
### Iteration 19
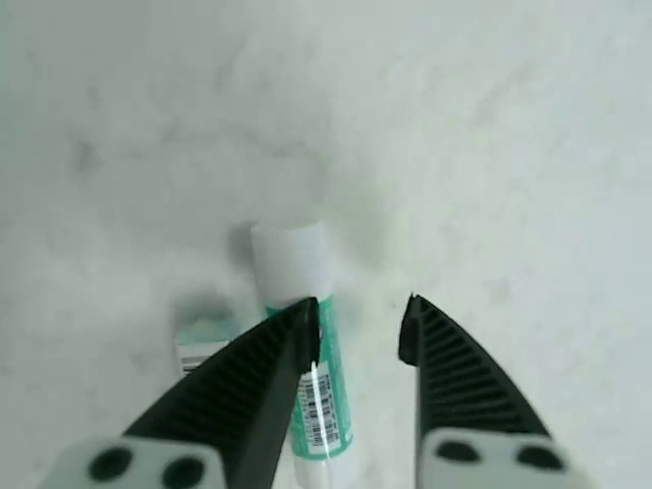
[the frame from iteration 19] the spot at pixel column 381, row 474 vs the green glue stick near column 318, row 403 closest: The green glue stick near column 318, row 403.

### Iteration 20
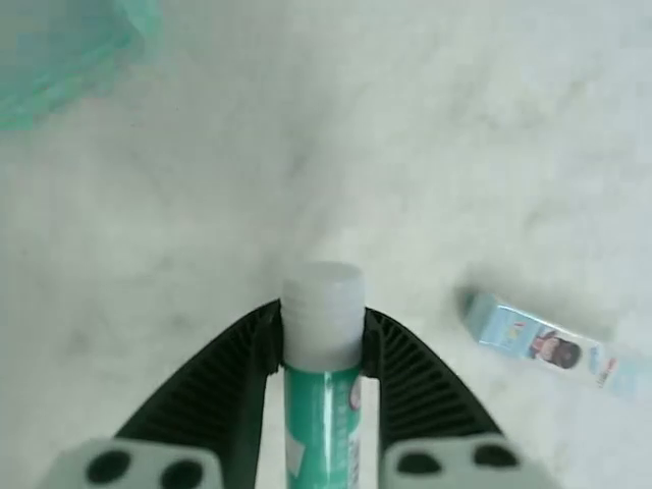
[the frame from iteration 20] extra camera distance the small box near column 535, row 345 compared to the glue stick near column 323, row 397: 2.2 inches.
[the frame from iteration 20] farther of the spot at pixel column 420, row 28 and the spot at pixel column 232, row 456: The spot at pixel column 420, row 28.
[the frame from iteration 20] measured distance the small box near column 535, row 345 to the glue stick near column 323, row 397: 3.9 inches.
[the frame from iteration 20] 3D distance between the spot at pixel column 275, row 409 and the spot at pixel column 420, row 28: 5.7 inches.
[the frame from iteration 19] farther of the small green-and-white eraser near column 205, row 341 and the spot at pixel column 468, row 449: The small green-and-white eraser near column 205, row 341.
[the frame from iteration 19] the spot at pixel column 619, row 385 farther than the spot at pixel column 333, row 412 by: 1.4 inches.
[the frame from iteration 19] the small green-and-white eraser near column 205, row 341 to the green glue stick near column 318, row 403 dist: 1.5 inches.
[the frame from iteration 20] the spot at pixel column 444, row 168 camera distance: 6.4 inches.
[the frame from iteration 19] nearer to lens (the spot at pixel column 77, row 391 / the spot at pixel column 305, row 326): The spot at pixel column 305, row 326.
